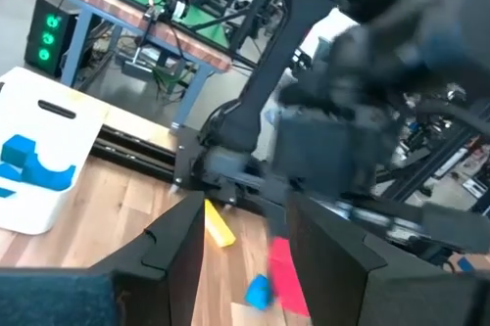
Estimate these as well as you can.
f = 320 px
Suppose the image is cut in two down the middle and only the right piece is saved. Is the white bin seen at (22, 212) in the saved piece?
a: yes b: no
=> b
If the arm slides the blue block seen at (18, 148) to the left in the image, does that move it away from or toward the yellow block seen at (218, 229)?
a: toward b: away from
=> b
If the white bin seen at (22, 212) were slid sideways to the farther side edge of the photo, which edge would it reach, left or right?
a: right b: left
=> a
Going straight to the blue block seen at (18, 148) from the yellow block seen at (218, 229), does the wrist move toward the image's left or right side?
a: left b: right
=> a
